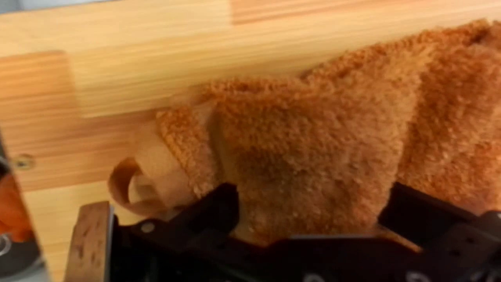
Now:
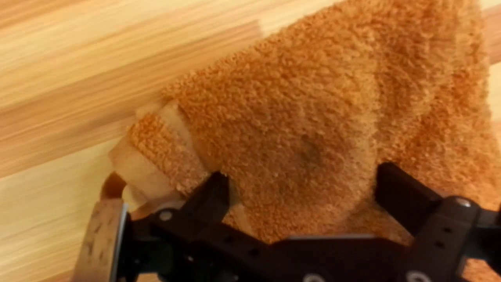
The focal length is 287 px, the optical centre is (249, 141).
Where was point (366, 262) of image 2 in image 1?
on the gripper
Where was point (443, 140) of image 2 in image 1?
out of view
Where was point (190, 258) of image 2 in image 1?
on the gripper
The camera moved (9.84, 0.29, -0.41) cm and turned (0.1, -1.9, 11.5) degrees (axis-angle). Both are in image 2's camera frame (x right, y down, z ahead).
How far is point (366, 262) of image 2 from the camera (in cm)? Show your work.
In image 1: it moves with the camera, so can't triangulate
Estimated depth ≈ 8.2 cm
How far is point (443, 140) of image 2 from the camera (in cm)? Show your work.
In image 1: out of view, so can't triangulate
Estimated depth ≈ 13.7 cm
